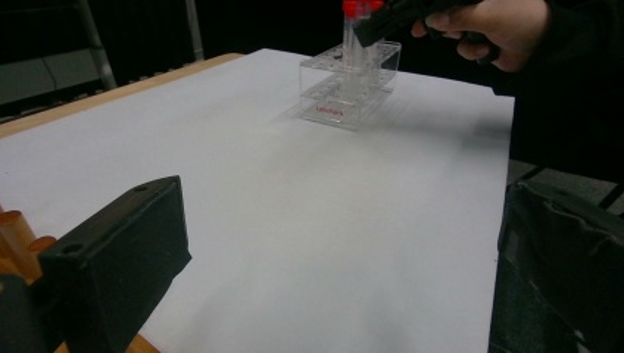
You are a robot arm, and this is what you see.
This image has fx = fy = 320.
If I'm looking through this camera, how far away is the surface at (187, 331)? The camera sees the surface at (187, 331) at a depth of 7.1 in.
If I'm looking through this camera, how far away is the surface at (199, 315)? The camera sees the surface at (199, 315) at a depth of 7.4 in.
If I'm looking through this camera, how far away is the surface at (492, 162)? The camera sees the surface at (492, 162) at a depth of 13.1 in.
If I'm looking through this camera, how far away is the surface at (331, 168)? The camera sees the surface at (331, 168) at a depth of 12.7 in.
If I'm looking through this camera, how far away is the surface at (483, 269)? The camera sees the surface at (483, 269) at a depth of 8.5 in.
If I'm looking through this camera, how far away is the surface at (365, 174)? The camera sees the surface at (365, 174) at a depth of 12.4 in.
